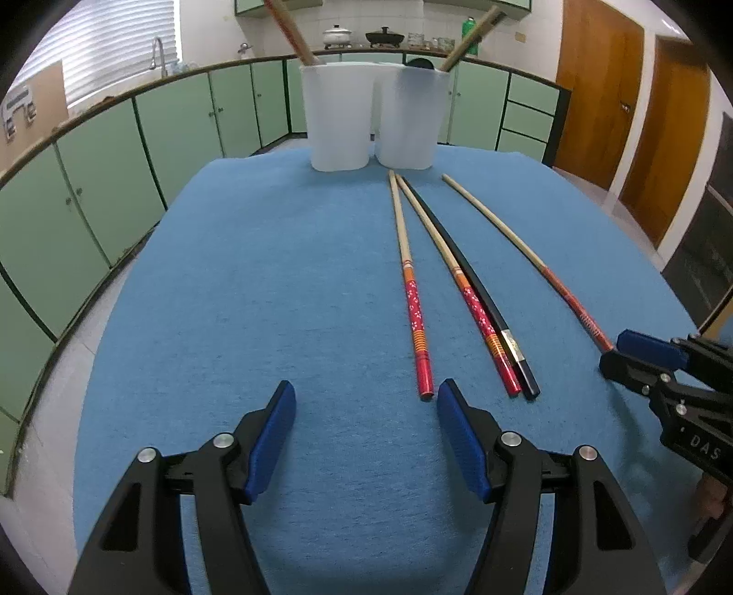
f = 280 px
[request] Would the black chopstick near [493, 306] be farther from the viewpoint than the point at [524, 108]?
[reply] No.
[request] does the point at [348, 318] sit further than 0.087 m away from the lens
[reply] Yes.
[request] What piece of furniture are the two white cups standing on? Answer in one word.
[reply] Table
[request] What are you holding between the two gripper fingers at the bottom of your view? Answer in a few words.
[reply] Nothing
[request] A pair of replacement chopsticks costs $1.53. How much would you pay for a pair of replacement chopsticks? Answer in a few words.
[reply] $1.53
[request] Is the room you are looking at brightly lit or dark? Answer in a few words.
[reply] Brightly lit
